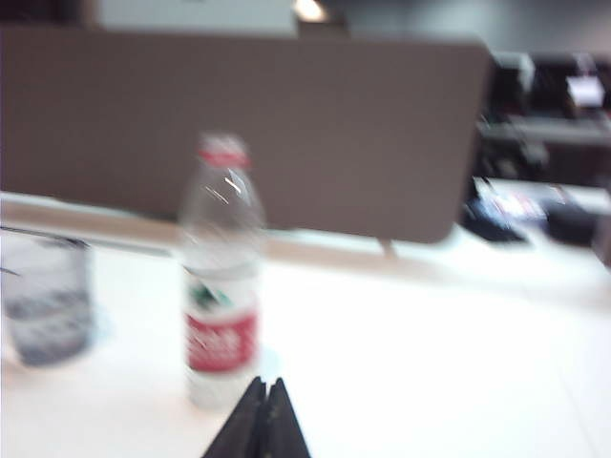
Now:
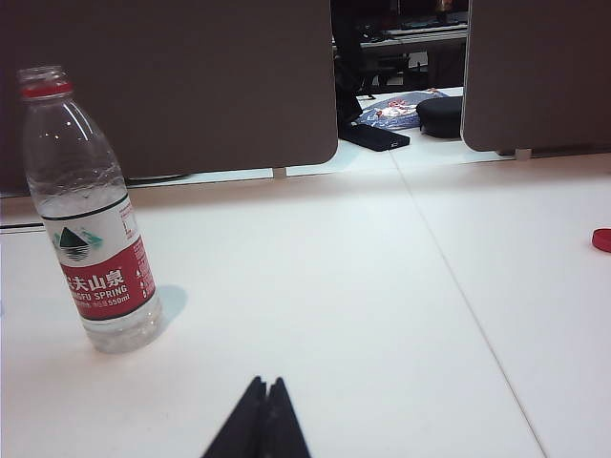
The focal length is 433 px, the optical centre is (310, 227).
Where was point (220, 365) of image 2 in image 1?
out of view
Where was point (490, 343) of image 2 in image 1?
out of view
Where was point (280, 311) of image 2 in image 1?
[379, 407]
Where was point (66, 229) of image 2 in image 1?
[202, 284]
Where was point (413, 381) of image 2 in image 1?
out of view
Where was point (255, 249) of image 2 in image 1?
[356, 326]
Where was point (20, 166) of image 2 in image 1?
[153, 194]
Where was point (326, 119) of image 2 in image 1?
[447, 204]
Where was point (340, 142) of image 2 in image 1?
[453, 225]
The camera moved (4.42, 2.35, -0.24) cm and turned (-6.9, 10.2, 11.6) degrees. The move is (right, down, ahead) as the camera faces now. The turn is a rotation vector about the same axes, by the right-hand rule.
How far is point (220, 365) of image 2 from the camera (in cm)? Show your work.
Match in image 1: out of view, so can't triangulate
Depth by eye ≈ 34.4 cm
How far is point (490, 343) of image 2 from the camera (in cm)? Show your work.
Match in image 1: out of view, so can't triangulate
Depth by eye ≈ 34.1 cm
